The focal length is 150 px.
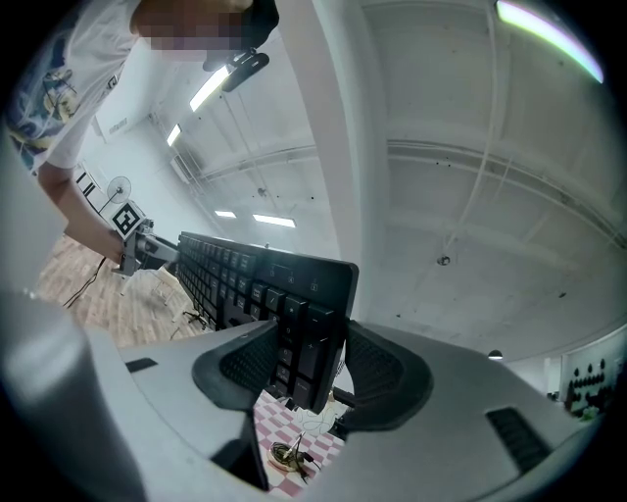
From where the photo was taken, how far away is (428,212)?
1.834 metres

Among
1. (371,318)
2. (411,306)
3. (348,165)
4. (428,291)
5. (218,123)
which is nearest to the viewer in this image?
(348,165)

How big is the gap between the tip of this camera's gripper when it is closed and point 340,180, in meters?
1.003

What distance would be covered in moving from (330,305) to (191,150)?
5.264 metres

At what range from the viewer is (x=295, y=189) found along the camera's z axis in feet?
9.558

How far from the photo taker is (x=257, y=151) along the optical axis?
2.379 m

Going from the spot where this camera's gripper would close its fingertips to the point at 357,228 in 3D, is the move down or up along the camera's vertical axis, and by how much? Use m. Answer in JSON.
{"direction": "up", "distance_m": 0.215}

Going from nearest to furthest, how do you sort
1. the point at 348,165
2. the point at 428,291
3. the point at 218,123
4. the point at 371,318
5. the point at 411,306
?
the point at 348,165, the point at 218,123, the point at 428,291, the point at 411,306, the point at 371,318

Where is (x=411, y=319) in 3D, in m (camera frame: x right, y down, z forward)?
(3.069, 2.232, 3.867)

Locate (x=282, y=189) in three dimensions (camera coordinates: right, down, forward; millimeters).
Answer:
(-676, -1265, 3068)

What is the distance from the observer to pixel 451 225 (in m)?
1.746

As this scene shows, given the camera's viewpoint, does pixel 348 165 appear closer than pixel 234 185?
Yes

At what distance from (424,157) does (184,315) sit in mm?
5019

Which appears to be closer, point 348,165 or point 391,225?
point 348,165

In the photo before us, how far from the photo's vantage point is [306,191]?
9.299 feet

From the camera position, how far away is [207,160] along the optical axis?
309.3 centimetres

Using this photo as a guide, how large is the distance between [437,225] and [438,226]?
0.040 metres

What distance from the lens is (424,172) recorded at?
4.861 ft

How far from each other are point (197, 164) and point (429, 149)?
17.613 ft

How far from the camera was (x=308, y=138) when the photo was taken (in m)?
1.862

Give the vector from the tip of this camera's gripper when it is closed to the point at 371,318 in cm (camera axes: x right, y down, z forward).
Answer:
(223.7, 265.3, 505.4)

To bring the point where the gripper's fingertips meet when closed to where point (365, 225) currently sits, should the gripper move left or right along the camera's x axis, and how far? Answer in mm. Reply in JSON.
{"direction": "right", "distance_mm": 517}

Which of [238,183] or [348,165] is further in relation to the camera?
[238,183]

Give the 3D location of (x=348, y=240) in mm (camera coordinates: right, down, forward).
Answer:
(334, -68, 1405)

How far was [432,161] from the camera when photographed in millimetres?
1221

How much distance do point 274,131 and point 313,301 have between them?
2706 mm

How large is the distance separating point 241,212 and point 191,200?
181.0 centimetres
